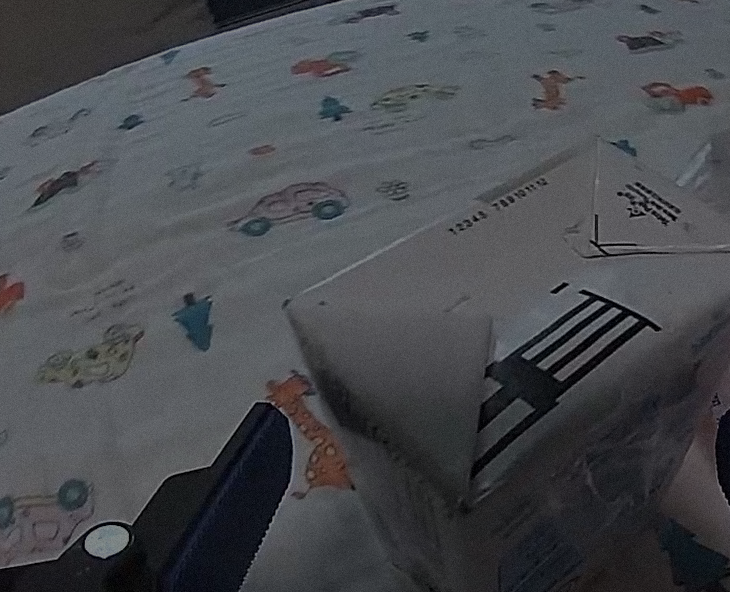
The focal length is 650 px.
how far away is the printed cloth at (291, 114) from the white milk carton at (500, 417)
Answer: Just about 29.9 centimeters.
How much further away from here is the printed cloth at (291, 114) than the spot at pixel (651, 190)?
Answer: The printed cloth at (291, 114) sits 24.7 centimeters further back.
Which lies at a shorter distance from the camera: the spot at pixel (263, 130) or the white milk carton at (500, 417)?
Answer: That's the white milk carton at (500, 417).
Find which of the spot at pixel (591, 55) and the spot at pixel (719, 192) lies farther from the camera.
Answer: The spot at pixel (591, 55).
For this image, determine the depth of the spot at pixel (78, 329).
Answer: About 25.2 centimeters.
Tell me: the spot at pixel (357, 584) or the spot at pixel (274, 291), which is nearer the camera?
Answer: The spot at pixel (357, 584) is closer.
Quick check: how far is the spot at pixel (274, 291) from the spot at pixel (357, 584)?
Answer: Approximately 12.1 centimeters.
